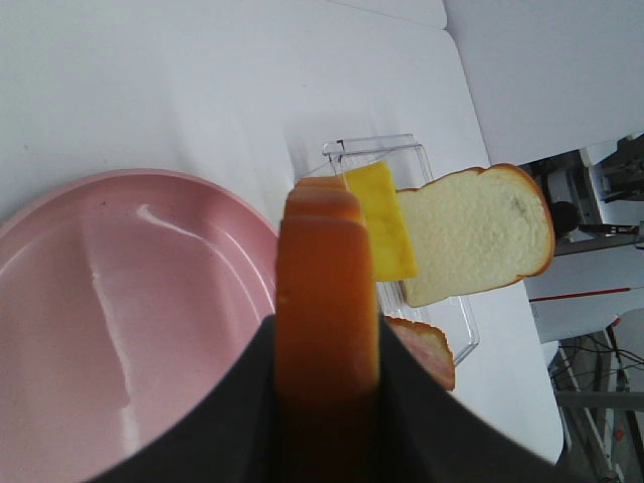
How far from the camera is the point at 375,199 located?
13.17 inches

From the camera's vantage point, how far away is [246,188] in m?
0.35

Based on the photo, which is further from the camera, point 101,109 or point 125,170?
point 101,109

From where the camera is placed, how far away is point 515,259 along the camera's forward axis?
40.3 centimetres

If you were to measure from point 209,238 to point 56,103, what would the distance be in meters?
0.11

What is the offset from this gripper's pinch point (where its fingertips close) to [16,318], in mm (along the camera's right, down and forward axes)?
(-133, 12, 99)

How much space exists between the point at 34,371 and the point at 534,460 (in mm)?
223

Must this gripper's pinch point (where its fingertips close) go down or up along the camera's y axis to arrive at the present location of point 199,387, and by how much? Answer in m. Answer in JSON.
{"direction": "down", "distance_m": 0.063}

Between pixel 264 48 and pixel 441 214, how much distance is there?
0.20 m

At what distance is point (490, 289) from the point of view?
1.366 ft

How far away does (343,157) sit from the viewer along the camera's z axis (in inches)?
13.93

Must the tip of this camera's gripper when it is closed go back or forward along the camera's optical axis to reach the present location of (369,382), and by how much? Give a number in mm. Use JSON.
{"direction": "back", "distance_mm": 38}

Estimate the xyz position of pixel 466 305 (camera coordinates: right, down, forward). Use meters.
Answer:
(0.132, 0.078, 0.450)

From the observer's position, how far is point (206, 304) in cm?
29.4

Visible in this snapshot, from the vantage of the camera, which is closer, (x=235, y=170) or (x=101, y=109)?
(x=101, y=109)

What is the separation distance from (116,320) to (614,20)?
61.6 centimetres

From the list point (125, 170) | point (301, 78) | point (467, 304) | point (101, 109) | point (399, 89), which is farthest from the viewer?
point (399, 89)

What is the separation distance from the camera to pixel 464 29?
0.69 metres

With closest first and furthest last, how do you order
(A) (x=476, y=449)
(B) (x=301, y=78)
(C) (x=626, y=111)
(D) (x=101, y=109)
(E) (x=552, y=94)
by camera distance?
1. (A) (x=476, y=449)
2. (D) (x=101, y=109)
3. (B) (x=301, y=78)
4. (C) (x=626, y=111)
5. (E) (x=552, y=94)

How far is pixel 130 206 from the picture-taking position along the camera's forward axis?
0.872 ft

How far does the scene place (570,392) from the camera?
2709 mm

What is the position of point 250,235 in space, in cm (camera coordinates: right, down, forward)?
(-4.4, 1.0, 30.8)

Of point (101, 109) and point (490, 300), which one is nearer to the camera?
point (101, 109)

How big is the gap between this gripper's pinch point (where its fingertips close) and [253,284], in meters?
0.20

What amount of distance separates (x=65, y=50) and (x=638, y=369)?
3.78 metres

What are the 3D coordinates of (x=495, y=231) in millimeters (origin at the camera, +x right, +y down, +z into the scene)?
(143, 10, 407)

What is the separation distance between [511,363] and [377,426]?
59.4 cm
